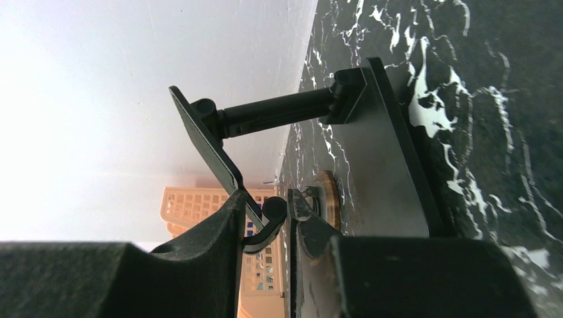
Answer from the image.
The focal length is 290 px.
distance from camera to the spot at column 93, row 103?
The camera is separated from the spot at column 93, row 103 by 53.6 cm.
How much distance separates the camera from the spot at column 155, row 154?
The distance between the camera and the spot at column 155, row 154 comes out to 65.5 cm.
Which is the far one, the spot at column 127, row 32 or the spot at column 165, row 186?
In this photo, of the spot at column 127, row 32 and the spot at column 165, row 186, the more distant one is the spot at column 165, row 186.
